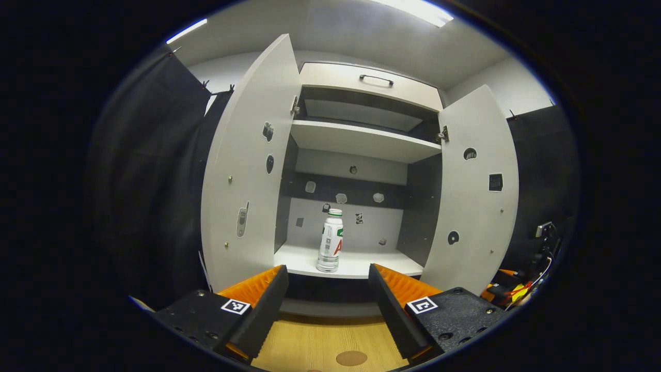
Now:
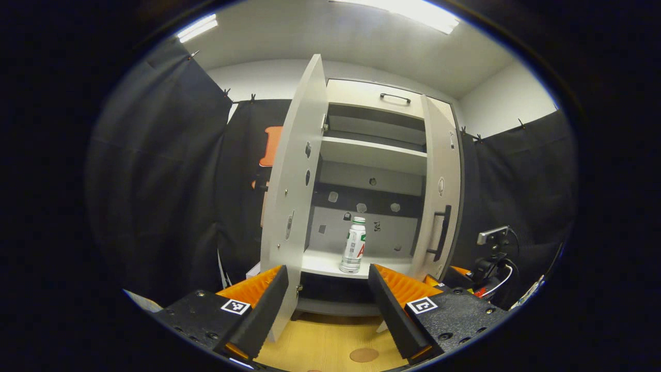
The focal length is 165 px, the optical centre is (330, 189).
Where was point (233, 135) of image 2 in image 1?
[209, 127]
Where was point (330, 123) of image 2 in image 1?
[307, 107]
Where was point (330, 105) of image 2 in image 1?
[304, 88]
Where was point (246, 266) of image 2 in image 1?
hidden
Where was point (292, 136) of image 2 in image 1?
[237, 111]
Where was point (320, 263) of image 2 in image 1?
[295, 261]
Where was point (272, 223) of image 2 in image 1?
[210, 218]
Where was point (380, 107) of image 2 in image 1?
[360, 88]
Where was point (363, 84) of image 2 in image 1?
[342, 66]
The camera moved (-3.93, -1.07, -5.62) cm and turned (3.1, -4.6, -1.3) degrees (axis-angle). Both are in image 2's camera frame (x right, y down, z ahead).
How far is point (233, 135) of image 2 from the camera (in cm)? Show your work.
Match in image 1: (209, 127)
Lens distortion: too large to triangulate
Depth by eye ≈ 90.1 cm
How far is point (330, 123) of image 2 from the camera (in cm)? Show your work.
Match in image 1: (307, 107)
Lens distortion: too large to triangulate
Depth by eye ≈ 67.2 cm
